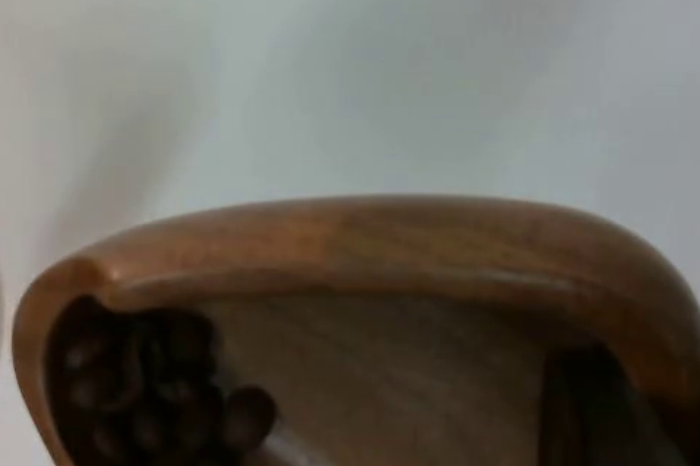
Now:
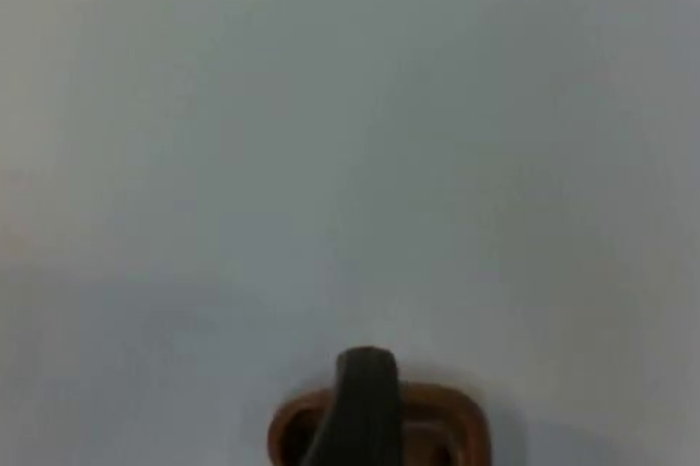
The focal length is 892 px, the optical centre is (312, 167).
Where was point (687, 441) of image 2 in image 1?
out of view
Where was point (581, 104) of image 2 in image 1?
out of view
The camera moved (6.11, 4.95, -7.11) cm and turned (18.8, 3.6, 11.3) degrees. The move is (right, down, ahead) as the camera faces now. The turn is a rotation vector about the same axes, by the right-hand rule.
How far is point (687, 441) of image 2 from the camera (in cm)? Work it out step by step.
Match in image 1: out of view, so can't triangulate
Depth ≈ 39.3 cm
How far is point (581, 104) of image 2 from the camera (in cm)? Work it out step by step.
Match in image 1: out of view, so can't triangulate
Depth ≈ 46.2 cm
